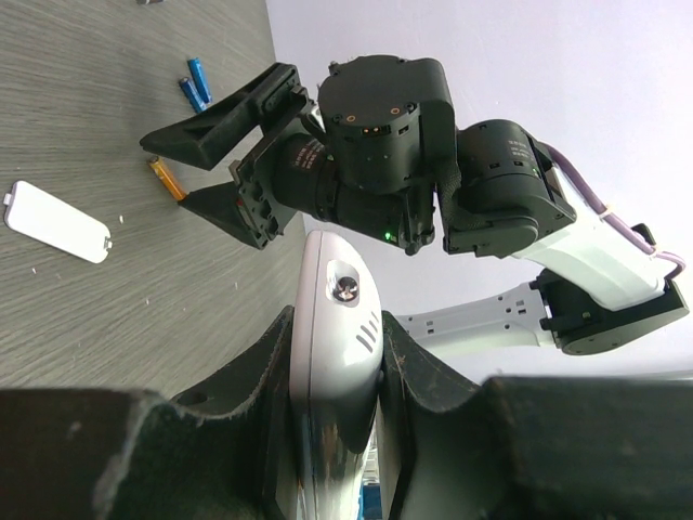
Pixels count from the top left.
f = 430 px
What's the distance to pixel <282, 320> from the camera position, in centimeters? 12.6 centimeters.
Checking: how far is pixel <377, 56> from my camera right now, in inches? 8.9 inches.
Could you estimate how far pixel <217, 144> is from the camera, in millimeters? 280 millimeters.
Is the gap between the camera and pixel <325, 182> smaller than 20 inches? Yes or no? Yes.
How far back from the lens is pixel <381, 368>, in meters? 0.097 meters.
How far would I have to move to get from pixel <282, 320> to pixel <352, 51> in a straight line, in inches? 29.2 inches.
